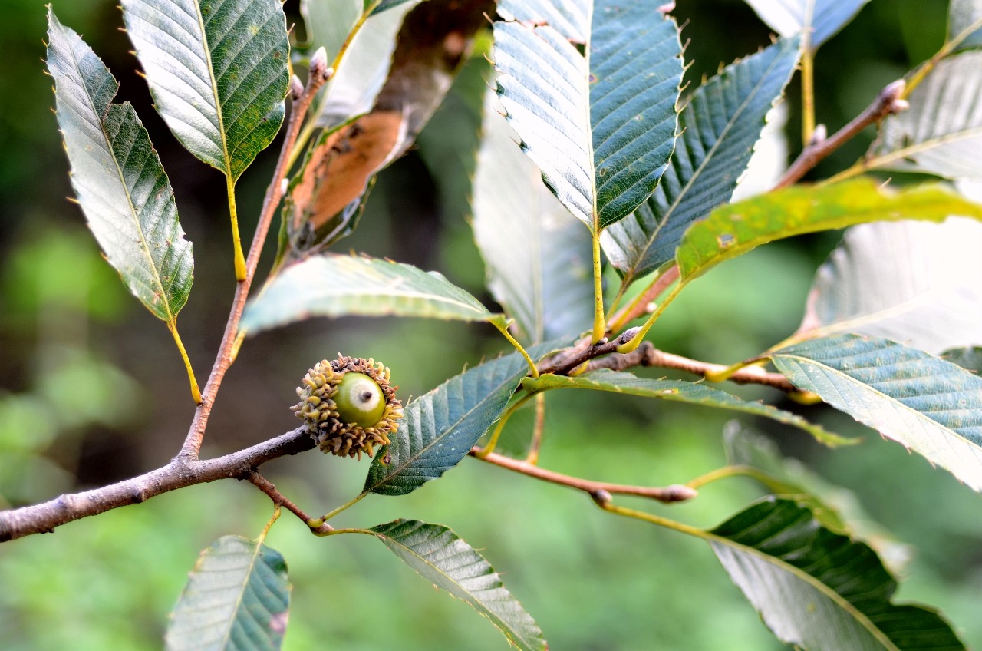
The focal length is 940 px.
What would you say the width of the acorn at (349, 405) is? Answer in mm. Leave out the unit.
25
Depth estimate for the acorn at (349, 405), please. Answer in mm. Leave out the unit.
226
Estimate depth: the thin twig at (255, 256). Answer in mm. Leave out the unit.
235
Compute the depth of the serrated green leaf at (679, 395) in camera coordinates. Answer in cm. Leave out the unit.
20.6
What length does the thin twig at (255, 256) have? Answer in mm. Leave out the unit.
107
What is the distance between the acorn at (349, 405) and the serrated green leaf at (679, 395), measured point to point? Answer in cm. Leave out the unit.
7.8
